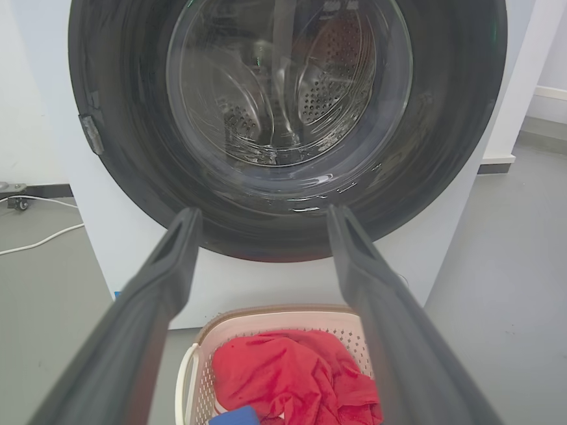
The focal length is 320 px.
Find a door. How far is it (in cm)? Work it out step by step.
Pixel: (450, 99)
Edge pixels: (78, 115), (490, 115)
Size in pixels = 490 - 78 = 412 px
Real size: about 48.7 cm
Distance = focal length * real size / size in pixels = 320 * 48.7 / 412 = 37.8 cm
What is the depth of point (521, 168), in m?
1.264
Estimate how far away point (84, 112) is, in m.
0.359
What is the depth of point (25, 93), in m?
0.901
